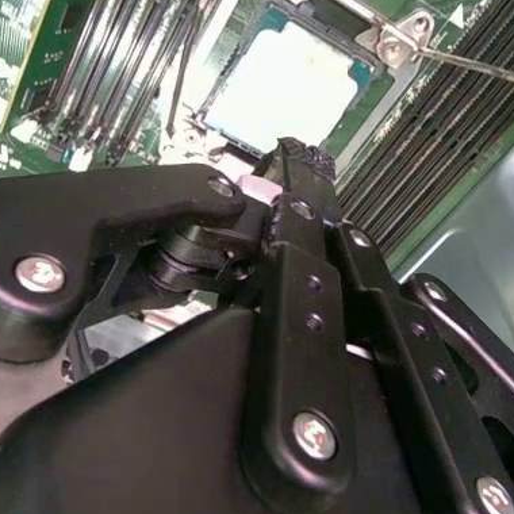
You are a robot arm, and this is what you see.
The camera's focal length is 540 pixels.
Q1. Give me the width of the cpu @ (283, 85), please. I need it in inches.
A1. approximately 1.7 in

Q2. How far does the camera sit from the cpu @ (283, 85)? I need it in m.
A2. approximately 0.199 m

